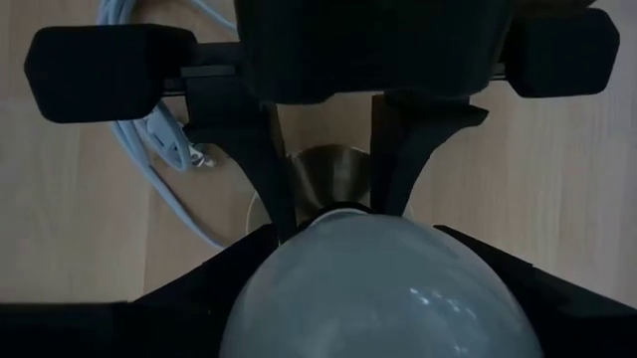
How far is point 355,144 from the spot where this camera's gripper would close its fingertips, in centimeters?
9.8

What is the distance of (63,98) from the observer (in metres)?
0.086

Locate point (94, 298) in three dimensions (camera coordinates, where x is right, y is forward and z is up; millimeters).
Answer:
(-133, 189, -69)

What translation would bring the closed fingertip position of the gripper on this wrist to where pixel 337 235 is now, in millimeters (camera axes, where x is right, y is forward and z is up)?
(-7, -41, 7)

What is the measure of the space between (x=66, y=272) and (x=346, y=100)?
0.194 metres

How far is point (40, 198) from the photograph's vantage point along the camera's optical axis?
0.608ft

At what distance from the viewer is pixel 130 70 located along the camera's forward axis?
8.6 centimetres

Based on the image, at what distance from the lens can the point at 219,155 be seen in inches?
7.59

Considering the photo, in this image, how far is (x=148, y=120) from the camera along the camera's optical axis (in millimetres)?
186

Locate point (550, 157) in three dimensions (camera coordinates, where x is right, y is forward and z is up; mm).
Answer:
(148, 207, 15)

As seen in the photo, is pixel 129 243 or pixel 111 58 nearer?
pixel 111 58

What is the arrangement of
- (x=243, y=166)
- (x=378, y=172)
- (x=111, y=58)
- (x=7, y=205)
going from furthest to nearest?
(x=7, y=205) > (x=378, y=172) > (x=243, y=166) > (x=111, y=58)

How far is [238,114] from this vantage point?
10.1cm

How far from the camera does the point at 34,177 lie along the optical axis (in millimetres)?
185

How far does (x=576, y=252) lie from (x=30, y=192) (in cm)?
33.7

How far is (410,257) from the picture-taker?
6.3cm

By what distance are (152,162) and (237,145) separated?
10.8cm

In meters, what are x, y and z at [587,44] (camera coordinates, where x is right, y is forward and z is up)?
(0.078, 0.094, 0.040)

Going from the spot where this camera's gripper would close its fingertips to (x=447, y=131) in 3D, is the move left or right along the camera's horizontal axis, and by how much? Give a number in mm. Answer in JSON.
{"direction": "right", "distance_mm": 34}

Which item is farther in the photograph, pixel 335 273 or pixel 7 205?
pixel 7 205

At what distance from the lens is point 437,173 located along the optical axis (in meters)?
0.202

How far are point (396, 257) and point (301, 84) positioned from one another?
37 millimetres

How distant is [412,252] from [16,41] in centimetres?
24.3

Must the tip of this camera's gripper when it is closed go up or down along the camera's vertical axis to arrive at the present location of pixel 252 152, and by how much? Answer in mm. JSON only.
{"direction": "up", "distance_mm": 28}

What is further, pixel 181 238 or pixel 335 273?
pixel 181 238

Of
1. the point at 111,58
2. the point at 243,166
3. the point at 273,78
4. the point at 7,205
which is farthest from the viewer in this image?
the point at 7,205

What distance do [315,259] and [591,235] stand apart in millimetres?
231
